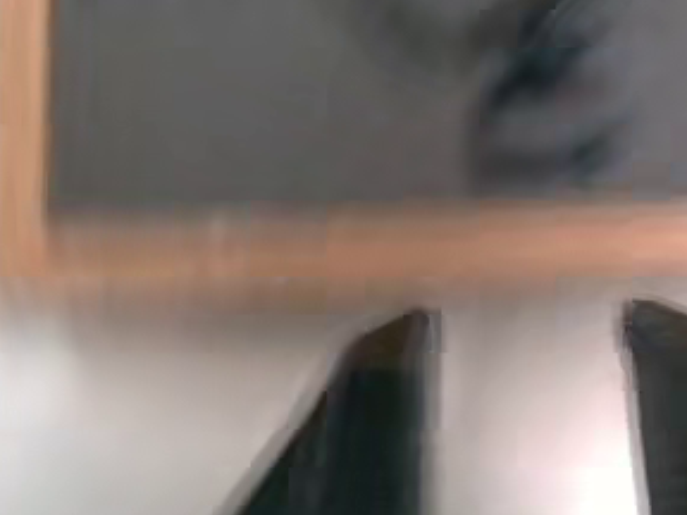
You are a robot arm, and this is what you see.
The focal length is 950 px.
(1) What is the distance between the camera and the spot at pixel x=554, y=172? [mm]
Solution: 117 millimeters
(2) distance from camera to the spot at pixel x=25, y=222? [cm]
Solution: 12.9 centimeters
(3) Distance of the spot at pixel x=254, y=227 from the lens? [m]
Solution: 0.123 meters
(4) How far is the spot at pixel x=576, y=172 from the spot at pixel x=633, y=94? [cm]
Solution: 1.3 centimeters
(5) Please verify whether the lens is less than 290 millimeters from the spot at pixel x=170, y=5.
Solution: yep
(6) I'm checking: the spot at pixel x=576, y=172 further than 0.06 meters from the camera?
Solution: yep
